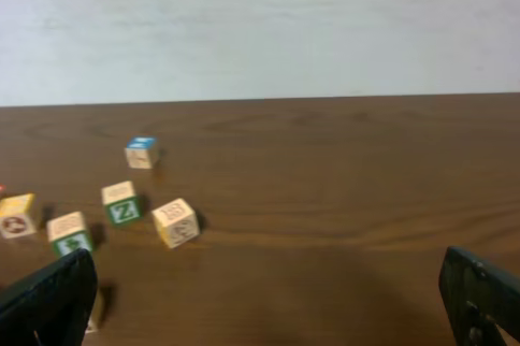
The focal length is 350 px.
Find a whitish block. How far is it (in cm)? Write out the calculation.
Pixel: (176, 226)
Edges: (167, 204), (186, 241)
Size in pixels = √((186 − 167)² + (241 − 204)²) = 42 px
Real size ≈ 3.9 cm
Depth = focal length × real size ÷ size in pixels = 350 × 3.9 ÷ 42 = 32.5 cm
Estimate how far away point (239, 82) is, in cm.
59.1
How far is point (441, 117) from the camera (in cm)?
51.7
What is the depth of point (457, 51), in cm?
53.6
